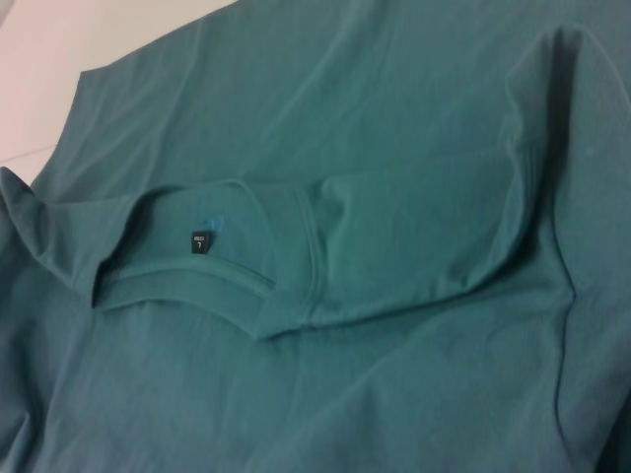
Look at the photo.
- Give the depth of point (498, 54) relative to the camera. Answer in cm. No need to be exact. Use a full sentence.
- The camera is separated from point (498, 54) by 32 centimeters.
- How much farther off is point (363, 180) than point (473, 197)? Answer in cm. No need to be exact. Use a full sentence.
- With point (473, 197) set to zero depth, point (363, 180) sits at 4 centimeters.
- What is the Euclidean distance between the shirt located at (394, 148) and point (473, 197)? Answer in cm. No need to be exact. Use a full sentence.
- The real-world distance between the shirt located at (394, 148) and point (473, 197) is approximately 7 centimeters.
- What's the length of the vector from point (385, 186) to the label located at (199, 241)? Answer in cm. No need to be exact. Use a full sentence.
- The distance of point (385, 186) from the label located at (199, 241) is about 13 centimeters.
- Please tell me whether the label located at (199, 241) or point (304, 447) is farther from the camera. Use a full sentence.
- For the label located at (199, 241) versus point (304, 447), the deeper object is the label located at (199, 241).
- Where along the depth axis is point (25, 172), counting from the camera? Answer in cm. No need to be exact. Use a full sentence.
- Along the camera's viewing axis, point (25, 172) is 61 centimeters out.
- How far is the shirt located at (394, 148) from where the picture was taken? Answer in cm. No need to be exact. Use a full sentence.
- The z-distance from the camera to the shirt located at (394, 148) is 33 centimeters.
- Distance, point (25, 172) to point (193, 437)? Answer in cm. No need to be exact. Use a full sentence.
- Taking depth into account, point (25, 172) and point (193, 437) are 42 centimeters apart.
